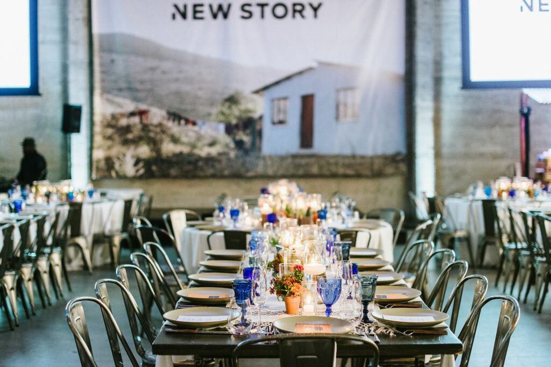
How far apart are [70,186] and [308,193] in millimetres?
4387

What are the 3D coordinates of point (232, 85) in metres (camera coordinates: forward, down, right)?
(12.56, -1.68, -0.74)

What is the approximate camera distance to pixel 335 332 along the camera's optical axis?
2.76m

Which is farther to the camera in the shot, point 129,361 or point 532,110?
point 532,110

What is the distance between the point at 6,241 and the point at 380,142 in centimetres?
810

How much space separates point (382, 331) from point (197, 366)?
765 millimetres

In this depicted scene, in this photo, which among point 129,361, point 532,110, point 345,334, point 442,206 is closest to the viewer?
point 345,334

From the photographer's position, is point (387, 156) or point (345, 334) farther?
point (387, 156)

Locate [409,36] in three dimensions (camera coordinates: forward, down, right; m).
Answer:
(12.47, -2.52, 2.29)

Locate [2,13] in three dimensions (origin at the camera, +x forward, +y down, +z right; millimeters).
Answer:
(11938, -2783, -4467)

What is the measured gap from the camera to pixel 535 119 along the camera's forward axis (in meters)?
12.4

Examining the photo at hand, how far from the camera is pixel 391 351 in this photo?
267 cm

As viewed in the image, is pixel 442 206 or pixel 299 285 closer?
pixel 299 285

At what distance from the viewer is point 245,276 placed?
3.35 meters

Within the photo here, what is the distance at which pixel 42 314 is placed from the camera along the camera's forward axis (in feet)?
21.4

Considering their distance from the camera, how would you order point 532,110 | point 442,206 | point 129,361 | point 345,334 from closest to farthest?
point 345,334 < point 129,361 < point 442,206 < point 532,110

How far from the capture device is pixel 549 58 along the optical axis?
1180 cm

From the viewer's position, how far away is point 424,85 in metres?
12.4

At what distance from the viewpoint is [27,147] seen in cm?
1137

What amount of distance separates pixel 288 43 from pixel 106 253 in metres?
5.10

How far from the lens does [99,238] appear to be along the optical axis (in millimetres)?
9047

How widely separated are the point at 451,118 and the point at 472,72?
0.97 m

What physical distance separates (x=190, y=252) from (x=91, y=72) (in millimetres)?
6857
